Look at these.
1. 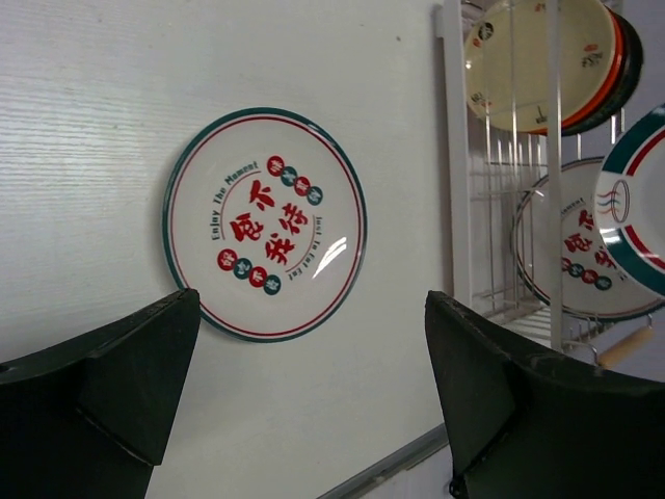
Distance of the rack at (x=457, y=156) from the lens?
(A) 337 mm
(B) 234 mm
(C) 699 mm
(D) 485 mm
D

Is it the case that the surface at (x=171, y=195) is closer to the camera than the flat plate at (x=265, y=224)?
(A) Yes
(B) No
A

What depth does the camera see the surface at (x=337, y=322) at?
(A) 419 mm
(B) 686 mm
A

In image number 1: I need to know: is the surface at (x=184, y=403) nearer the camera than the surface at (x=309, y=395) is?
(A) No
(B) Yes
B

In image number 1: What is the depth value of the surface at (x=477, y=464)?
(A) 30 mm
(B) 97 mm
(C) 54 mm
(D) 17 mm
B

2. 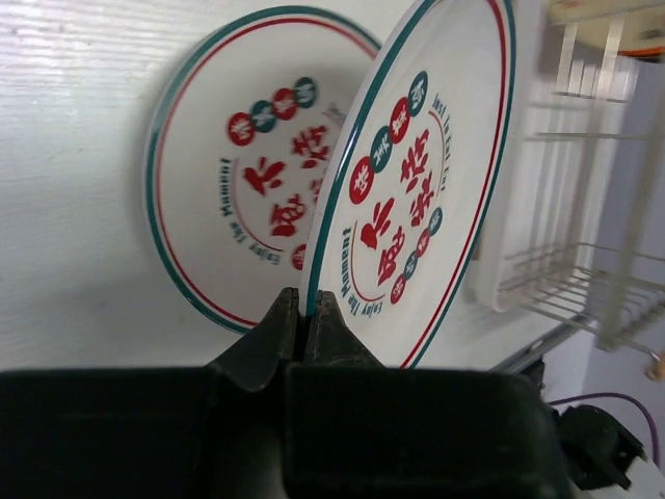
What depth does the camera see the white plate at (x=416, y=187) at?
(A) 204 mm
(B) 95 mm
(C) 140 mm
A

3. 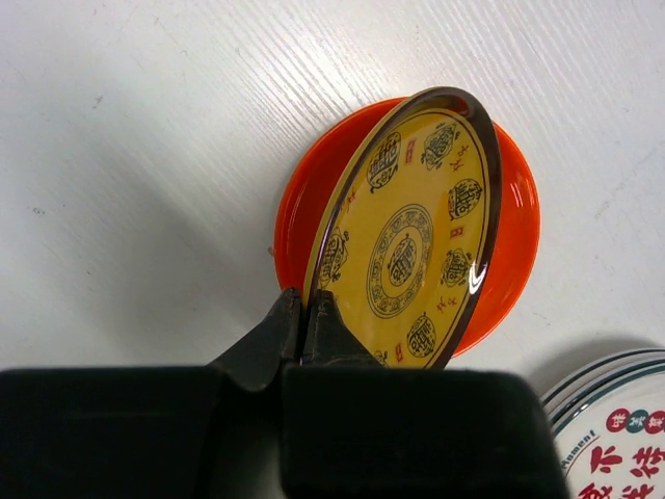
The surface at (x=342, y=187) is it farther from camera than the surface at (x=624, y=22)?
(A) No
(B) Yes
A

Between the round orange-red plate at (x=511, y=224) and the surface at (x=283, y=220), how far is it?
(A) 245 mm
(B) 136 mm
B

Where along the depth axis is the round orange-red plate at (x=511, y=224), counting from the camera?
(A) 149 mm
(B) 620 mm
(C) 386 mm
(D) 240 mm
D

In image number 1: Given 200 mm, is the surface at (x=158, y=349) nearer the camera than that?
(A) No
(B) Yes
B

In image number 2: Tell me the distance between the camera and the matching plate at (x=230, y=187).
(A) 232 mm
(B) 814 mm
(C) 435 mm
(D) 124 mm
A

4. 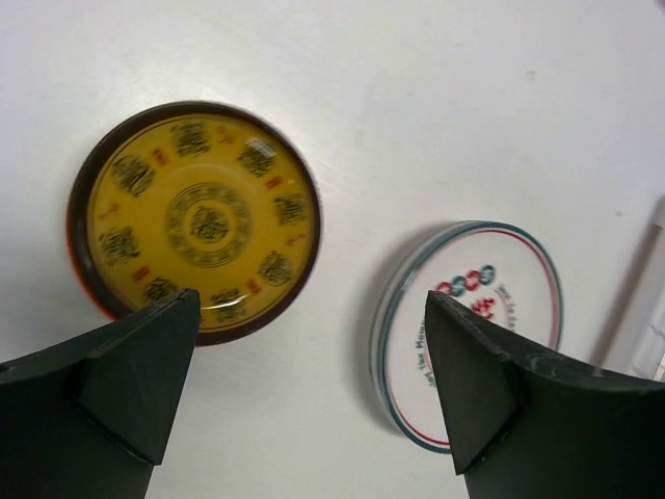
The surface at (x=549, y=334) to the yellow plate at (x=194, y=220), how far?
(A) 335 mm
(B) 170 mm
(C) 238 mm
A

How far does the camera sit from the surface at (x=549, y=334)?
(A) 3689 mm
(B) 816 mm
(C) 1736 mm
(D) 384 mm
D

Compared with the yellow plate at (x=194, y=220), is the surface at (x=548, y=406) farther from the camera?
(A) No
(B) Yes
A

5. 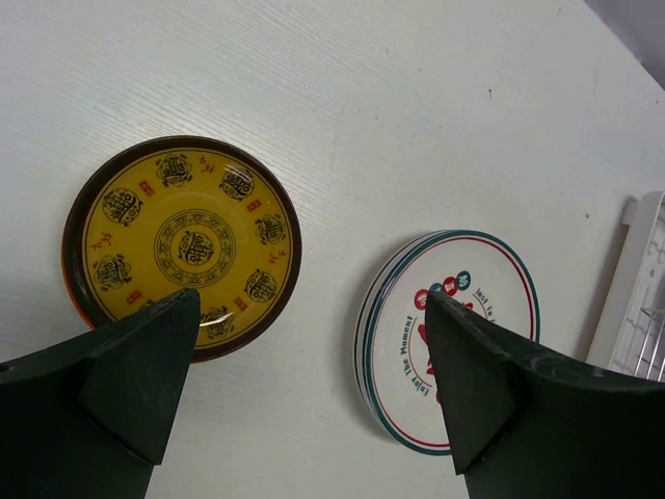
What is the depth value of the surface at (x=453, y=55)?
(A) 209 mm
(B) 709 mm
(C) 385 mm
C

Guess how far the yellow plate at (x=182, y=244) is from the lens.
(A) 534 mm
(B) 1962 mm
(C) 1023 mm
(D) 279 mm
D

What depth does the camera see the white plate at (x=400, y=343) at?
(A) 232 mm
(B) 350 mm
B

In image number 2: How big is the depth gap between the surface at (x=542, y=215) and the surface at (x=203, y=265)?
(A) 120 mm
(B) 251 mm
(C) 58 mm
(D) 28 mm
B

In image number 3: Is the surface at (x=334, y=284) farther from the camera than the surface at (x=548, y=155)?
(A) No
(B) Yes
A

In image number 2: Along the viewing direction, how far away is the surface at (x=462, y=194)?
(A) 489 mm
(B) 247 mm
B

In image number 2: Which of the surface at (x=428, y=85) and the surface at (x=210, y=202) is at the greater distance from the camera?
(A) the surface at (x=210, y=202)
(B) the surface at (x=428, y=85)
A

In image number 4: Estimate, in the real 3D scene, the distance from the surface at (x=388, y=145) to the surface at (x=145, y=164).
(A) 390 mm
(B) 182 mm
B

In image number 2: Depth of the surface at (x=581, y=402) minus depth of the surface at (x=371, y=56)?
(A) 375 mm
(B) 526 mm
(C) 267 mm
B

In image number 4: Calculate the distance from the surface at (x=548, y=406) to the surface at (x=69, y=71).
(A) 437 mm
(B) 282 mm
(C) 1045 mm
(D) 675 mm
B

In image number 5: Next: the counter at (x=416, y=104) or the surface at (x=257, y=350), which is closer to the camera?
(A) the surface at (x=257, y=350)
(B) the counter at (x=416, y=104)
A

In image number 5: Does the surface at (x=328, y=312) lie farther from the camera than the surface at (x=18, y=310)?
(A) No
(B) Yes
B

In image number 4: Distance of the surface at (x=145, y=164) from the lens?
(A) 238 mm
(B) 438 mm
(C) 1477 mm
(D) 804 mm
A

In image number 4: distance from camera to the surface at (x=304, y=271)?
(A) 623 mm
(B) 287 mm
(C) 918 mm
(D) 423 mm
B

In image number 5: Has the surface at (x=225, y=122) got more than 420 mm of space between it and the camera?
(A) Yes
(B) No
B

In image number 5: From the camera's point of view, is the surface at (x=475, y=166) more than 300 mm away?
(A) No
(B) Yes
B

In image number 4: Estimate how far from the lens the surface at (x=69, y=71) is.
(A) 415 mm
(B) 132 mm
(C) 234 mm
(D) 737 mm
C

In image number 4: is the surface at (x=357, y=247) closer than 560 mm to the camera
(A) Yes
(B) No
A

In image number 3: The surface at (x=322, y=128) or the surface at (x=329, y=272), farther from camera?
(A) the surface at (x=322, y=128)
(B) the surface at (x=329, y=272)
A

